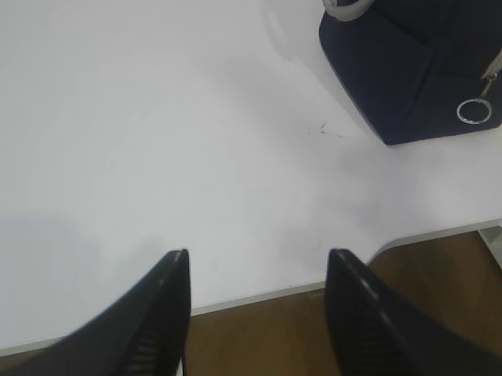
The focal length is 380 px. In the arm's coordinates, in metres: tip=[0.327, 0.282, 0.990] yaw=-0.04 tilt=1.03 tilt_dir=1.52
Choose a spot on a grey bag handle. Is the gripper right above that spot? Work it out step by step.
Grey bag handle: at (346, 13)
Spot straight below the gripper: below the image
Gap right in the image ≈ 0.097 m
Gap up in the image ≈ 0.338 m
Image right, in the arm's axes = (cos(yaw), sin(yaw)) = (cos(-0.04), sin(-0.04)) = (0.999, -0.040)
Image up, in the arm's axes = (-sin(yaw), cos(yaw)) = (0.040, 0.999)
Move = gap right × image right + gap up × image up = 0.097 × (0.999, -0.040) + 0.338 × (0.040, 0.999) = (0.110, 0.334) m
Goal = tip + move = (0.327, 0.282) + (0.110, 0.334) = (0.437, 0.616) m
Distance to move = √(0.110² + 0.334²) = 0.352 m
Lined up (within 0.02 m)? 0.352 ≥ 0.02, so no
